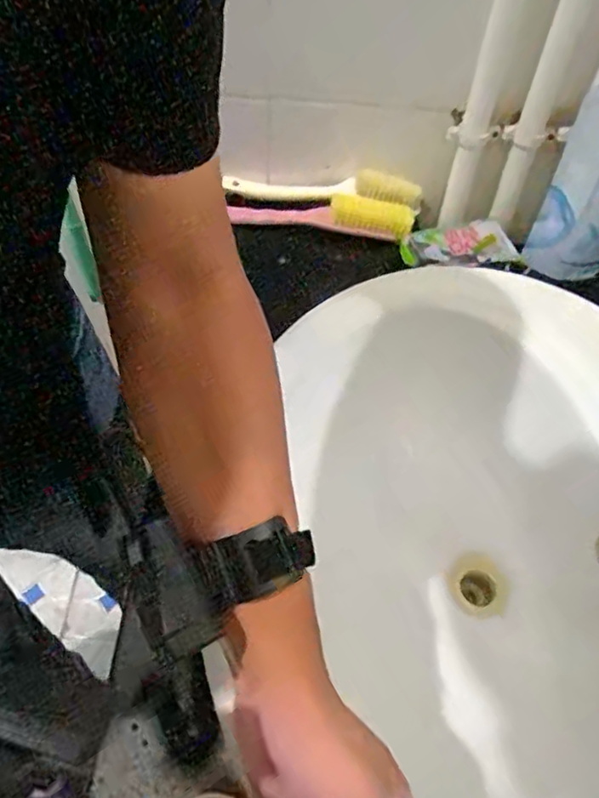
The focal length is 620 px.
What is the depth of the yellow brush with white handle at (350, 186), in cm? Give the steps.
Endpoints: (222, 180), (422, 192)
Physical size ≈ 21.8 cm
Size in pixels = sqrt((422 - 222)^2 + (192 - 180)^2) = 200 px
Depth = focal length * physical size / size in pixels = 620 * 21.8 / 200 = 67.6 cm
